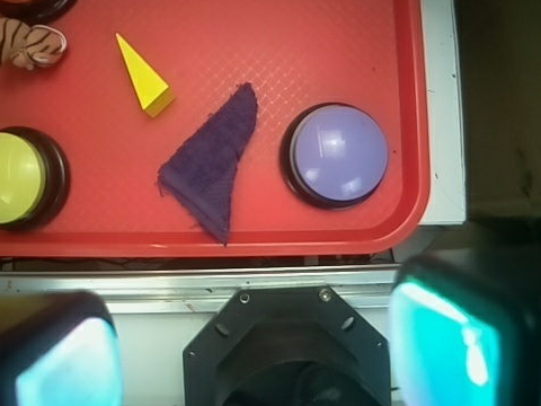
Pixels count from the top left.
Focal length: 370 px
Query: What is the distance between the camera and pixel x=35, y=212?
Result: approx. 27.2 cm
Query: what depth is the striped plush tiger @ x=21, y=42 at
Result: approx. 26.1 cm
Query: Camera-to-yellow button @ x=5, y=179 range?
Result: approx. 26.1 cm
Query: Give me the range from the camera to the dark blue cloth @ x=210, y=167.
Result: approx. 29.0 cm
